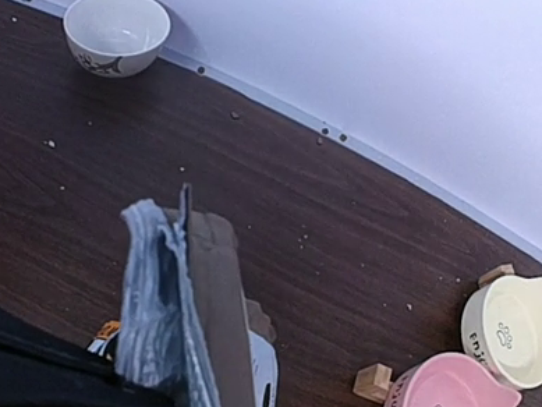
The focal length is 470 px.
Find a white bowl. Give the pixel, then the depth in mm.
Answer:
[117, 31], 515 mm

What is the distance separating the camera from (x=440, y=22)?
1.464 ft

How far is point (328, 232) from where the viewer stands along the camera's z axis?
50.2 centimetres

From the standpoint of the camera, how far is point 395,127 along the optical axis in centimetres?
56.9

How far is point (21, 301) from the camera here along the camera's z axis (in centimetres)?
36.1

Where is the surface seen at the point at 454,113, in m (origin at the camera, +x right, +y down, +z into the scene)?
(0.217, -0.106, 0.524)

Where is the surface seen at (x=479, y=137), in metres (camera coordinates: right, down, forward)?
(0.253, -0.082, 0.534)

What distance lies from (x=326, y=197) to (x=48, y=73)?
34.9cm

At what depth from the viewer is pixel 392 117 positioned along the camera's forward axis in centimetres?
56.0

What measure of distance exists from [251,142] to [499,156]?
0.307 metres

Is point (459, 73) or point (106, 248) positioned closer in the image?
point (106, 248)

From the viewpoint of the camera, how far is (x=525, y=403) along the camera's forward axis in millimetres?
480

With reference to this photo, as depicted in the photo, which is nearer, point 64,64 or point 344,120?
point 64,64

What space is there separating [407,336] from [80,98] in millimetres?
437

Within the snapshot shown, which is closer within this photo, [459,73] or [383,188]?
[459,73]

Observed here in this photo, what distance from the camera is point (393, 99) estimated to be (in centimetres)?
54.0

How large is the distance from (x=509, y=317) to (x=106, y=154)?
48.0cm

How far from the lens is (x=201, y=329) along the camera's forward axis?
0.095 m
